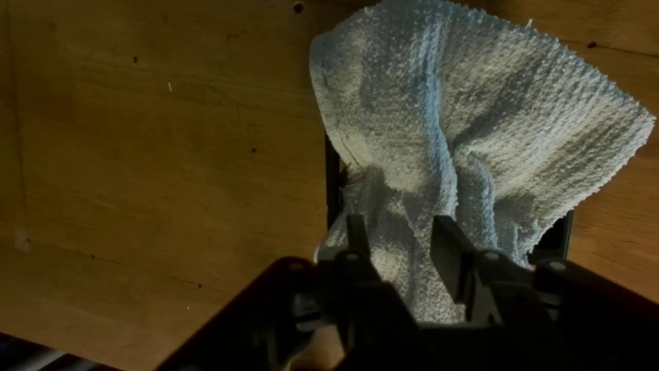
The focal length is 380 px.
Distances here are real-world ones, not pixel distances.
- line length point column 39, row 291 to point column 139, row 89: 30.3 cm
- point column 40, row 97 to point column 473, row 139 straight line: 43.8 cm
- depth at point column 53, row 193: 42.9 cm
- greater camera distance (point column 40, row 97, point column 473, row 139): point column 40, row 97
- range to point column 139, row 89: 37.5 cm
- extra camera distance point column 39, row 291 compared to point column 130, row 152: 7.7 cm
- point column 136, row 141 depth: 39.2 cm
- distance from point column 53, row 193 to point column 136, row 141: 13.1 cm
